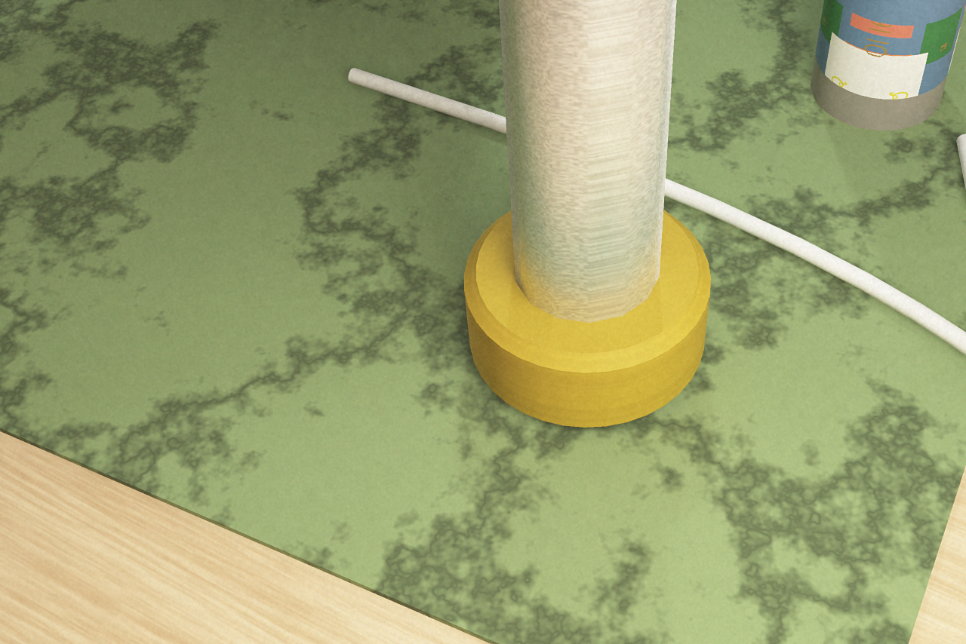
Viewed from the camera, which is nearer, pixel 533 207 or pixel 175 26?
pixel 533 207

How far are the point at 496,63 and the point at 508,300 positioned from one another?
0.529 feet

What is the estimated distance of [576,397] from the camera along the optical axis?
39.3 centimetres

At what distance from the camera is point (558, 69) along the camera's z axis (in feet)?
1.05

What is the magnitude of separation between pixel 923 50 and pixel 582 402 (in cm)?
18.4

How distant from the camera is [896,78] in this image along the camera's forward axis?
47.0 cm

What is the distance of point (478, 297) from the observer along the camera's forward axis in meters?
0.40

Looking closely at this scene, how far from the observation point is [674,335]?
0.39 m

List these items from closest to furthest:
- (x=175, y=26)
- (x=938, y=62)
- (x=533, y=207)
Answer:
(x=533, y=207)
(x=938, y=62)
(x=175, y=26)

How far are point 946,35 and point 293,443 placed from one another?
0.27 m

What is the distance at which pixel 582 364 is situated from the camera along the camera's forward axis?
38.4 cm

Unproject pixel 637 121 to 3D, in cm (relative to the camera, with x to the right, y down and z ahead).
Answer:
(3.9, -5.1, 33.7)

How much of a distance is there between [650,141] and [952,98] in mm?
205

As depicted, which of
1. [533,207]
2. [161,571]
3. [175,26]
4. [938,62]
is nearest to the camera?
[533,207]

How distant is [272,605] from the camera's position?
0.38m

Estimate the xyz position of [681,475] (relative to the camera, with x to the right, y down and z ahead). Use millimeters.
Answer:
(60, 46, 396)

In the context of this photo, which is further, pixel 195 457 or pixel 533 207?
pixel 195 457

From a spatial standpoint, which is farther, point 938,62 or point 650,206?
point 938,62

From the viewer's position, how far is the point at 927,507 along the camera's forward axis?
384 millimetres

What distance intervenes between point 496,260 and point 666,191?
8.9 centimetres

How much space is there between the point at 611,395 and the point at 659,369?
16 mm

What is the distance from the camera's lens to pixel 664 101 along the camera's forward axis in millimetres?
344

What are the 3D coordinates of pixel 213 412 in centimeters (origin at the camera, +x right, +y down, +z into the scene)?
(-8.6, 2.9, 42.2)
